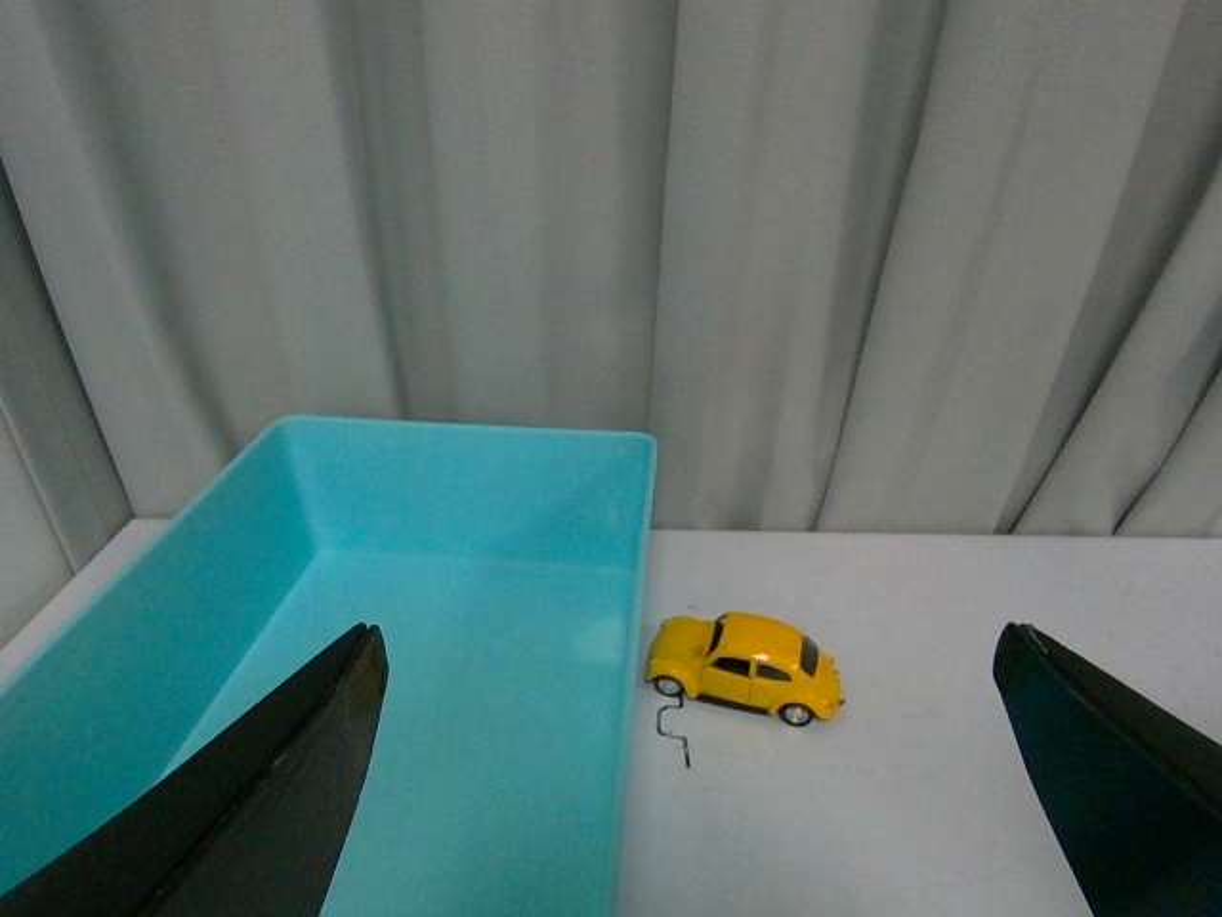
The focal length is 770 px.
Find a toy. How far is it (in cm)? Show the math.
Location: (749, 660)
Endpoints: (654, 641), (840, 685)
Size in the image = √((840 - 654)² + (685 - 641)²) = 191 px
Actual size ≈ 10.1 cm
Depth = focal length × actual size / size in the image = 770 × 10.1 / 191 = 40.7 cm
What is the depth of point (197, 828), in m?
0.07
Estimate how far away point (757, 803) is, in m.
0.36
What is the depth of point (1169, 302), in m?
0.44
